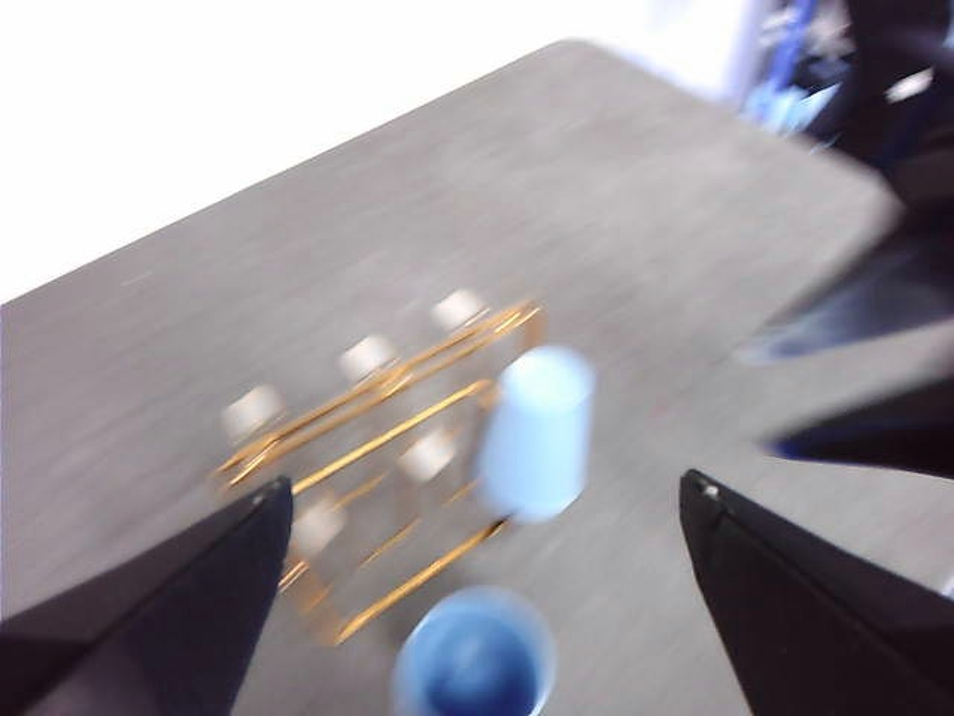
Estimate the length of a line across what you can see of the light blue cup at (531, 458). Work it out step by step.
Physical size ≈ 13.2 cm
Opposite edges: (525, 520), (543, 347)
Apparent size = √((543 - 525)² + (520 - 347)²) = 174 px
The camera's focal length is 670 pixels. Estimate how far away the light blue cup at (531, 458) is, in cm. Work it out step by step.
Distance from the camera = focal length · physical size / apparent size = 670 · 13.2 / 174 = 50.8 cm
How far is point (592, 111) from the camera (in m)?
0.91
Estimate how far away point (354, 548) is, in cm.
54.3
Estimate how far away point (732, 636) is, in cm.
11.1
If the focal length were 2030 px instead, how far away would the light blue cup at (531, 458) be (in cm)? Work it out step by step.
Distance from the camera = focal length · physical size / apparent size = 2030 · 13.2 / 174 = 154.0 cm
